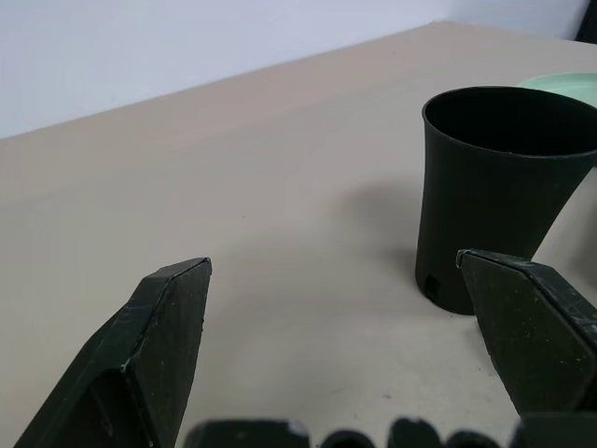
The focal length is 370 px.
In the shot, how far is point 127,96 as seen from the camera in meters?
0.461

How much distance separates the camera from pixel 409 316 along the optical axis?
0.193 meters

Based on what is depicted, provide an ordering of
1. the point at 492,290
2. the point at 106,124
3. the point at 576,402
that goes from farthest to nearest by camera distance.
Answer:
the point at 106,124 > the point at 492,290 > the point at 576,402

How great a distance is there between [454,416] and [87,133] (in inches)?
16.58

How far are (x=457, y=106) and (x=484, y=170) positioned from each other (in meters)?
0.059

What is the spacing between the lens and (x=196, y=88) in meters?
0.491

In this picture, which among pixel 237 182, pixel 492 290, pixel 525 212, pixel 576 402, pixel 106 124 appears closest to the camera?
pixel 576 402

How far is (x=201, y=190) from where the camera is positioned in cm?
29.6

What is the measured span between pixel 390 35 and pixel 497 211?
0.614 m

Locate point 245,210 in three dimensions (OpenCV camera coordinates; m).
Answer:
(-0.038, -0.011, 0.271)

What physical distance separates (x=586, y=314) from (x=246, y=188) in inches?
9.91

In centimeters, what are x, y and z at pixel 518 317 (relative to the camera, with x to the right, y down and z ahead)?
(4.7, 2.0, 7.7)

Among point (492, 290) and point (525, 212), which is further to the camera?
point (525, 212)

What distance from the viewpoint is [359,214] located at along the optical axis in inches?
10.19

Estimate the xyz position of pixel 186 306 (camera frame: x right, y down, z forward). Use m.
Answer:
(-0.025, 0.018, 0.082)

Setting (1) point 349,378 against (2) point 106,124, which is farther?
(2) point 106,124

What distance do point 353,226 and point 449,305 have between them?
3.22 inches

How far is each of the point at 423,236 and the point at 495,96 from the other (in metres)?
0.077

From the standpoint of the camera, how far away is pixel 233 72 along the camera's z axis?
529mm

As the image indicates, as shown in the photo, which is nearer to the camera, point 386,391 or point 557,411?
point 557,411

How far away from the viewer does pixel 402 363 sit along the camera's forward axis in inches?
6.82

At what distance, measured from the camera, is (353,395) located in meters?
0.162

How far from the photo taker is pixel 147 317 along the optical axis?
0.218 feet
